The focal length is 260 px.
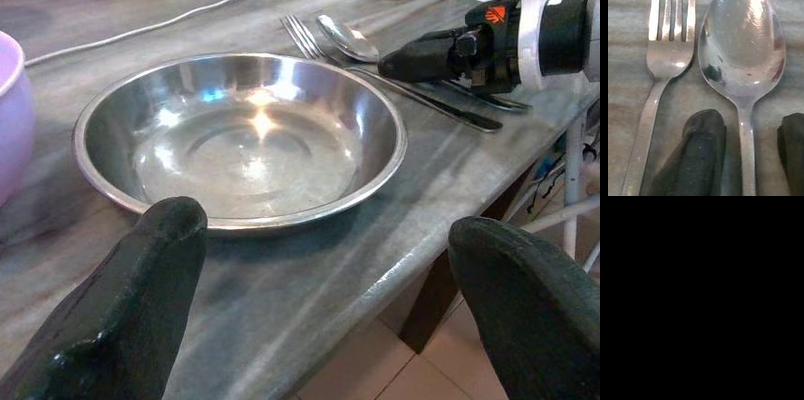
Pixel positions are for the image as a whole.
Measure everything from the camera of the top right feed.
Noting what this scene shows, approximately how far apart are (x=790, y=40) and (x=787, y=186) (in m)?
0.074

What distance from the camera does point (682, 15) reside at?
13.9 cm

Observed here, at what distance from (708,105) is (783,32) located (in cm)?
5.7

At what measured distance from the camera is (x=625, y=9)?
149 millimetres

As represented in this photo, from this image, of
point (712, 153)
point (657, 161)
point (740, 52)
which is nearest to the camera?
point (712, 153)

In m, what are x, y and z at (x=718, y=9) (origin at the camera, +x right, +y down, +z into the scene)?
(0.007, -0.044, 0.131)

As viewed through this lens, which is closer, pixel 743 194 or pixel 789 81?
pixel 743 194

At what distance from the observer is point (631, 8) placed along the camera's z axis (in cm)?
14.9

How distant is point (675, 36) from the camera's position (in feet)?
0.428

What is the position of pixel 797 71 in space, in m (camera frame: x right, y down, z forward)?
(0.043, -0.013, 0.118)

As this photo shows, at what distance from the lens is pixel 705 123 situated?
0.093 metres

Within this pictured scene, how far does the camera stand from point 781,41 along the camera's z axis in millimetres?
120

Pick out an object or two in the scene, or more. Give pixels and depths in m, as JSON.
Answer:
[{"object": "spoon", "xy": [743, 46], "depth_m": 0.120}, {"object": "fork", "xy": [664, 39], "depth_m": 0.130}]

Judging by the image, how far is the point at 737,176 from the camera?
0.091 metres

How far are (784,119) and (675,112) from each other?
0.046m

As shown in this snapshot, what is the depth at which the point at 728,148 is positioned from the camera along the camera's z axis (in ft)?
0.326

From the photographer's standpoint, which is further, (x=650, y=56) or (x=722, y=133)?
(x=650, y=56)
